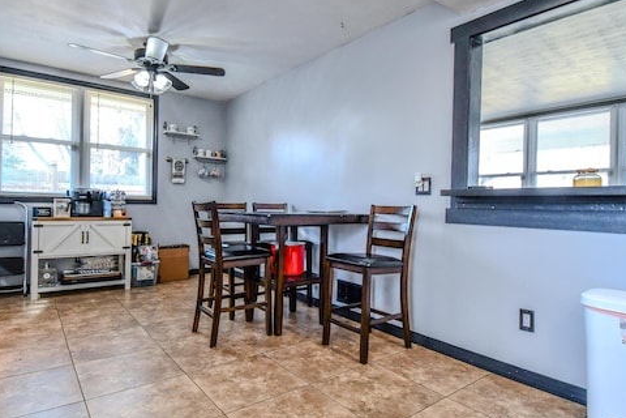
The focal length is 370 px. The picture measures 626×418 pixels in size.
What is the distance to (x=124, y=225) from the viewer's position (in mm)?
4322

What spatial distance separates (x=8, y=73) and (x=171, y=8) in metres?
2.60

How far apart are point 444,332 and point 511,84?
333 cm

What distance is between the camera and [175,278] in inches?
189

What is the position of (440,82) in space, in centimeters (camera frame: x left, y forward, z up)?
(-92, 265, 92)

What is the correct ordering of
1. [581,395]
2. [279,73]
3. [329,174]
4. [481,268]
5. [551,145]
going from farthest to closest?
[551,145] → [279,73] → [329,174] → [481,268] → [581,395]

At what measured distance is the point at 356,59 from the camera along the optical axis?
11.0 feet

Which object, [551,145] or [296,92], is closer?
[296,92]

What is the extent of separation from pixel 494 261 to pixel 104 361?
2568 mm

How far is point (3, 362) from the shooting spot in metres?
2.31

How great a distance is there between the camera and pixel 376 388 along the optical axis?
6.78 ft

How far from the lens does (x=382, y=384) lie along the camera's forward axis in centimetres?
211

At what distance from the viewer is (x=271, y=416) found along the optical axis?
1.77m

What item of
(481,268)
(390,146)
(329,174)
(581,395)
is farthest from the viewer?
(329,174)

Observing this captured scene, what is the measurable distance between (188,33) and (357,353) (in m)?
3.02

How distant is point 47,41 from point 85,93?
104 cm

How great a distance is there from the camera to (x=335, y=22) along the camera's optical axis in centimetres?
307

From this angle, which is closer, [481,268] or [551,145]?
[481,268]

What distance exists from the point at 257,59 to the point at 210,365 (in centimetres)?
303

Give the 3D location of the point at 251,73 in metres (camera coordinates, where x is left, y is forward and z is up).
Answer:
(0.74, 4.36, 1.62)

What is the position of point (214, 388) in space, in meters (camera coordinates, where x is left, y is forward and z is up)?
(0.54, 2.02, -0.98)

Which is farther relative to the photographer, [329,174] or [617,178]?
[617,178]

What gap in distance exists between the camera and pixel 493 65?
389 cm
